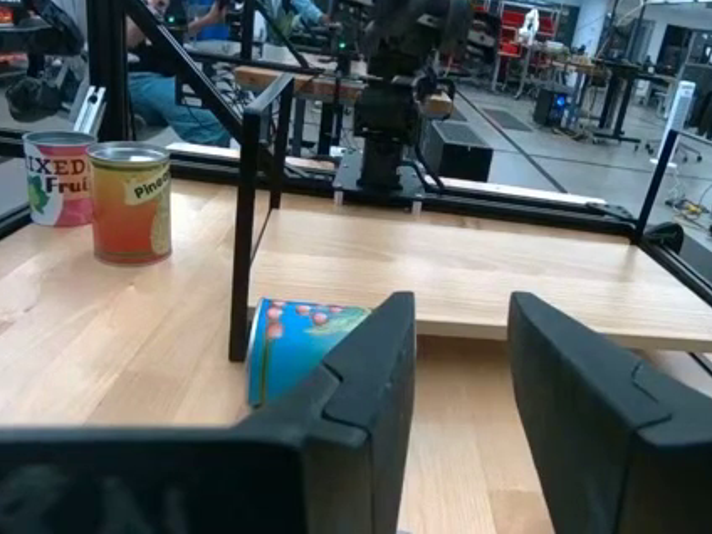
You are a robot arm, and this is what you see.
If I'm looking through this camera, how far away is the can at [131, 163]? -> 45.9 cm
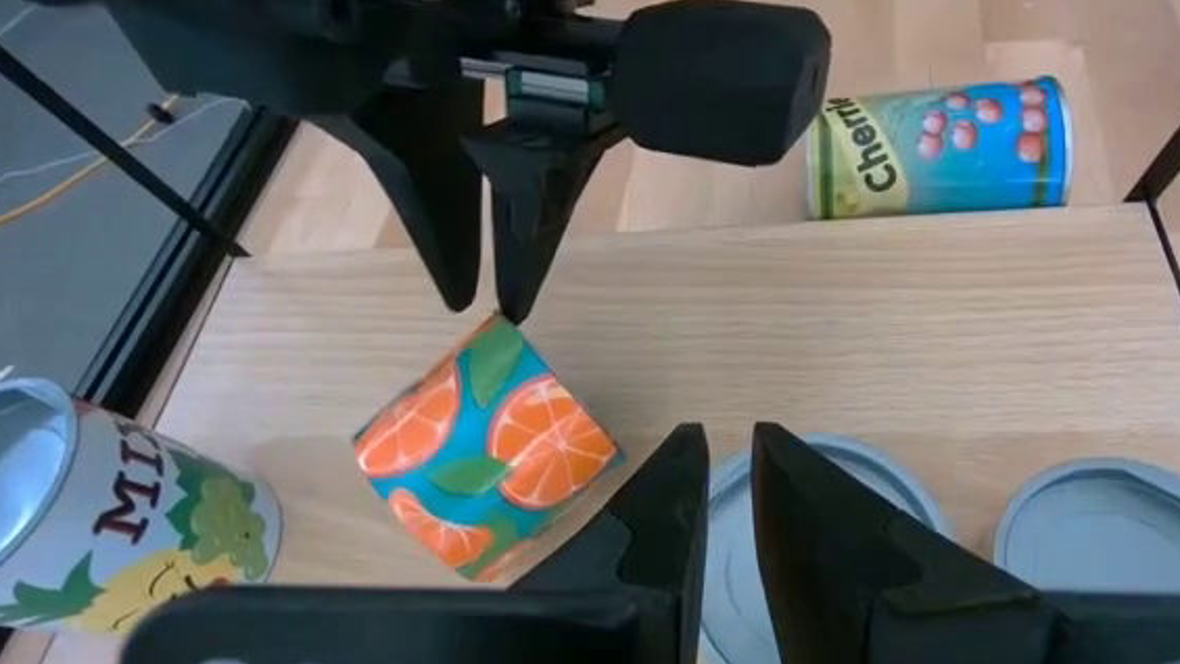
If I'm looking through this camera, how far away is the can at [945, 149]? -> 26.0 cm
